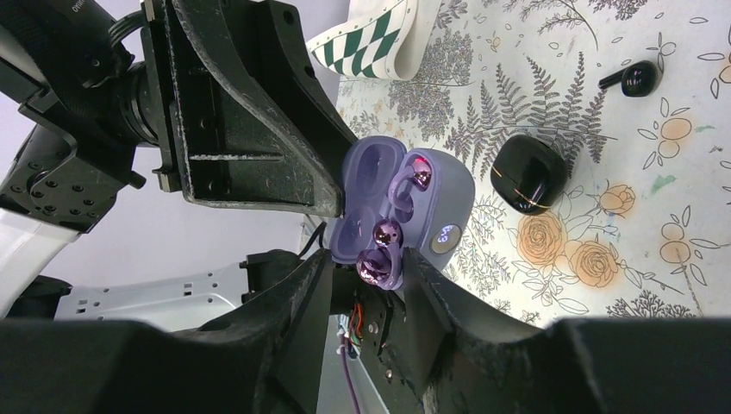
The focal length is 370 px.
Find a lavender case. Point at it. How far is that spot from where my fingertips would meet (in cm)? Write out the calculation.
Where the fingertips would meet: pixel (367, 257), depth ≈ 14.9 cm
Lavender case: pixel (433, 228), depth ≈ 14.7 cm
Forward = object depth - fingertip depth = 14.7 - 14.9 = -0.2 cm
Right of the fingertips ≈ 2.6 cm
Down from the fingertips ≈ -1.2 cm
Straight-line distance = √(forward² + right² + down²) = √((-0.2)² + 2.6² + (-1.2)²) = 2.9 cm
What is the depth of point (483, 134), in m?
0.308
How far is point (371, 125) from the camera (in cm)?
50.7
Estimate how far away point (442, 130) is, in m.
0.358
